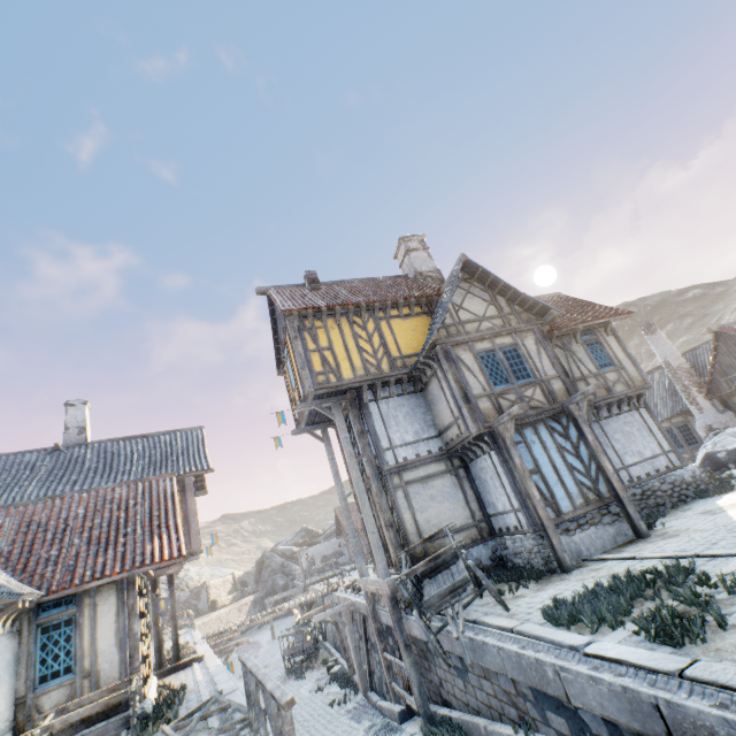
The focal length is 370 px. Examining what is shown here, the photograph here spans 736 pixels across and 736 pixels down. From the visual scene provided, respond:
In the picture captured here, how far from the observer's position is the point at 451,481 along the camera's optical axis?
12.4m

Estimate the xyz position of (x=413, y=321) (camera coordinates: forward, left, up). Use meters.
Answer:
(14.50, -1.79, 1.84)

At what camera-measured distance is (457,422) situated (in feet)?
38.3

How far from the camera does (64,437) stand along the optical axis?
1720 centimetres

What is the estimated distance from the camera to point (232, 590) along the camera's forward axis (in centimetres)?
4578

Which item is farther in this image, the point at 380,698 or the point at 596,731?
the point at 380,698

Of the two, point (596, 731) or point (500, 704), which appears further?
point (500, 704)

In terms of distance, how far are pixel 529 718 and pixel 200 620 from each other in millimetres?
37426

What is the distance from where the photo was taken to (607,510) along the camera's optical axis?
10562 mm

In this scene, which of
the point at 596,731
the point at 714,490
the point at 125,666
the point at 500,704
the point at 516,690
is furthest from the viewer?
the point at 714,490

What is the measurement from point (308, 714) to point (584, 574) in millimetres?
13349

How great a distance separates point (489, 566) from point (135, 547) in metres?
10.3

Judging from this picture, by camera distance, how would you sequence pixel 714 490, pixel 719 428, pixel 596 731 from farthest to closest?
pixel 719 428 → pixel 714 490 → pixel 596 731

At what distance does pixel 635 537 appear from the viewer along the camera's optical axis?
33.8 feet

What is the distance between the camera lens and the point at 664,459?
13.5 meters

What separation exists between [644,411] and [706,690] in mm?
13255

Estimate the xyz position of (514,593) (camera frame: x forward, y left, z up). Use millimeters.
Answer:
(8852, -3527, -5435)

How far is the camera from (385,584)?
10.4m

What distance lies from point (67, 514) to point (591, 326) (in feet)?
64.0

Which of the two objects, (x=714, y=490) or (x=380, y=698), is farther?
(x=380, y=698)

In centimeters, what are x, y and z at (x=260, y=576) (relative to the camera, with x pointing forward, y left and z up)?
(4988, 1457, -2829)

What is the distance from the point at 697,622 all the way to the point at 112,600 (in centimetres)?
1218

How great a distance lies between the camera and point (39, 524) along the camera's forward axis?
10.7 metres
